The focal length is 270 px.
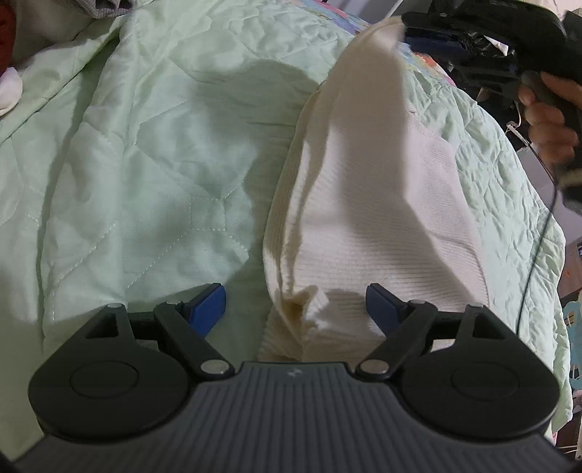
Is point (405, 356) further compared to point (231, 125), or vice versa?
point (231, 125)

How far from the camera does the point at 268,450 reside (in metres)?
0.037

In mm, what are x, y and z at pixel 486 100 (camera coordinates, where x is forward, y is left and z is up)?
(1064, -1039, 709)

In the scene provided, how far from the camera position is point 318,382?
56mm

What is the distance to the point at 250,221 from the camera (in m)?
0.177

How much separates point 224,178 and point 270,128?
0.234 ft

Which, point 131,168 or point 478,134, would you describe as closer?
point 131,168

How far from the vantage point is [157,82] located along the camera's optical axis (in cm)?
19.3

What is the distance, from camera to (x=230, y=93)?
223 mm

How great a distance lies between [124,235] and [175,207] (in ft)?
0.121

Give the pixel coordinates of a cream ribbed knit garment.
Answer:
[364,203]

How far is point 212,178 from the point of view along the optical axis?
7.03 inches

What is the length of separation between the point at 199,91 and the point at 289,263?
6.79 inches

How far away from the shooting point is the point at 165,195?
0.521 ft

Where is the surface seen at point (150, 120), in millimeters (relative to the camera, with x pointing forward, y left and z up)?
(176, 110, 86)

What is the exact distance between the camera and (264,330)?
148 millimetres

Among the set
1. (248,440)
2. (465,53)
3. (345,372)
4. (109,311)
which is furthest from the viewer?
(465,53)

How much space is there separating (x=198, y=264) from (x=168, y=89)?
159 mm

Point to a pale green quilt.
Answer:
(146,146)
